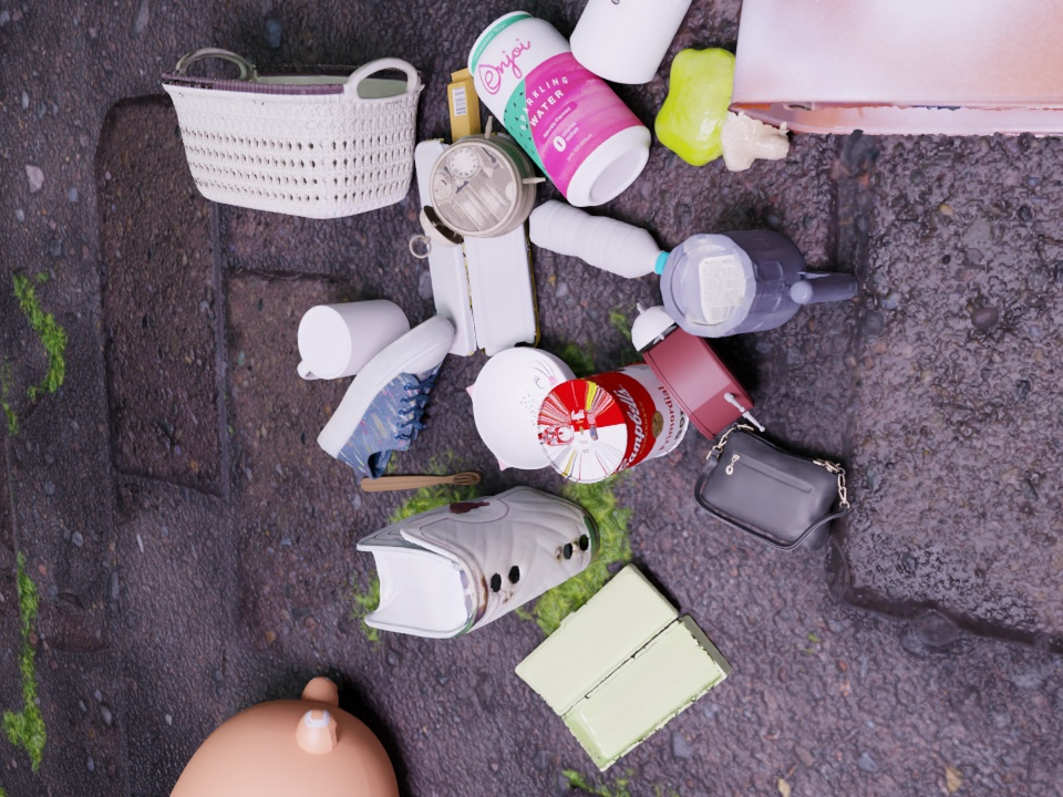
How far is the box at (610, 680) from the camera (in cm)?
96.1
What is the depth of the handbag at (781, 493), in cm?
83.5
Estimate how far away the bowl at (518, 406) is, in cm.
95.5
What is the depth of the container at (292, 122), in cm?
99.2
